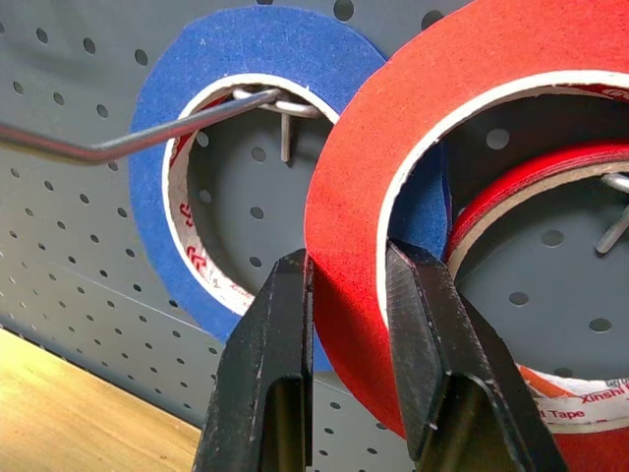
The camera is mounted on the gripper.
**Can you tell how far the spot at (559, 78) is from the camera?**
0.076 m

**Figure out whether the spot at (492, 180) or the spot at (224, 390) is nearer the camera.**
The spot at (224, 390)

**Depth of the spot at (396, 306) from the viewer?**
0.082 m

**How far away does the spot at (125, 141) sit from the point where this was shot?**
0.075 m

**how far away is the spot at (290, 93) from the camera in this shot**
0.108 m

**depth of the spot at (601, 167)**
0.090 m

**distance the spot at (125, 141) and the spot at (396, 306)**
0.064 m

